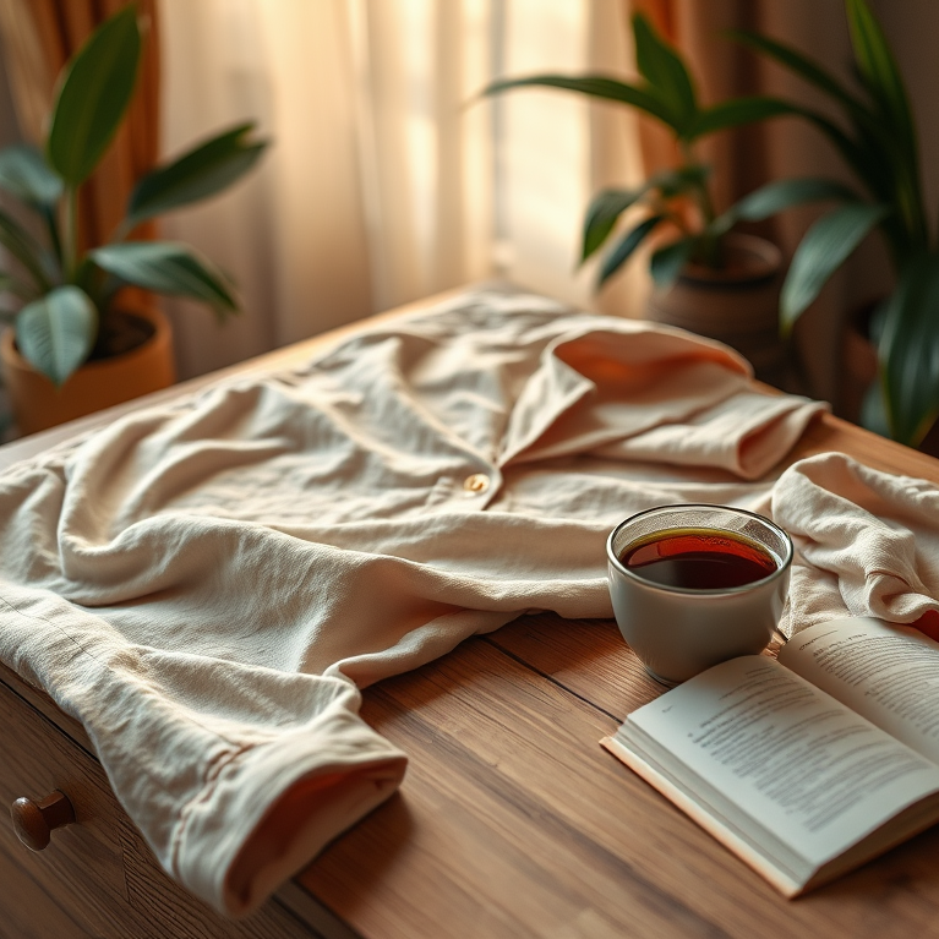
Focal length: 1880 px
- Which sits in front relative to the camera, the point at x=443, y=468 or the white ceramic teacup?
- the white ceramic teacup
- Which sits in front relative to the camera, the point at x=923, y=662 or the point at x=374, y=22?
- the point at x=923, y=662
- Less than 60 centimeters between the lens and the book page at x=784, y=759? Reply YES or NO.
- NO
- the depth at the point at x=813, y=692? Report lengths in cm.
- 89.1 centimeters
